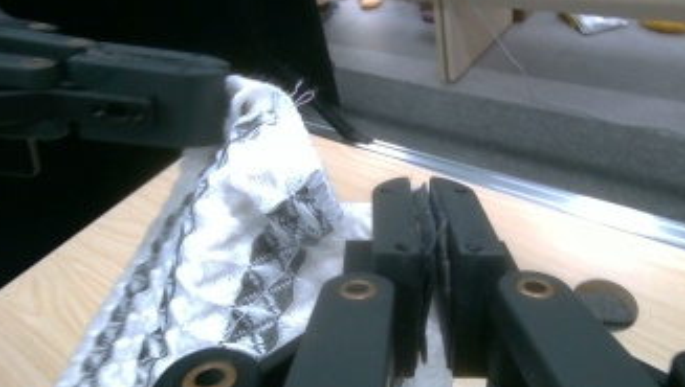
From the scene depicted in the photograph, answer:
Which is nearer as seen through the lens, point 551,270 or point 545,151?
point 551,270

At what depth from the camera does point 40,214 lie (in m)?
1.111

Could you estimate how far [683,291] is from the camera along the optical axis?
0.344 meters

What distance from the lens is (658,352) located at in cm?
31.7

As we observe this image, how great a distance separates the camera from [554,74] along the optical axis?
1657 millimetres

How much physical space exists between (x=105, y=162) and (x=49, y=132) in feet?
3.873

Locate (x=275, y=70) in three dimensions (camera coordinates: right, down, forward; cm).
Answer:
(-22.5, -42.0, 155.8)

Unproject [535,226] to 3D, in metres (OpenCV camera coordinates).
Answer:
(0.185, 0.032, 0.424)

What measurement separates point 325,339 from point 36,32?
0.500ft

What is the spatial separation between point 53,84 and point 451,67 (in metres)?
1.726

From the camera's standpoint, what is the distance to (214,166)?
5.36 inches

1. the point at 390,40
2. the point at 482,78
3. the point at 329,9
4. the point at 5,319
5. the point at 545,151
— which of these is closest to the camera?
the point at 5,319

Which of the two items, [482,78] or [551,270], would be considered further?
[482,78]

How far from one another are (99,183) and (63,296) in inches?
30.72

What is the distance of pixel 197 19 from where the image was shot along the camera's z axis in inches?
52.35

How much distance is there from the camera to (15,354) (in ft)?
1.502

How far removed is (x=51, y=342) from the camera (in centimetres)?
45.9

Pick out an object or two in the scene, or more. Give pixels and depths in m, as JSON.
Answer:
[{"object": "cloth", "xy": [248, 237], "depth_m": 0.110}]
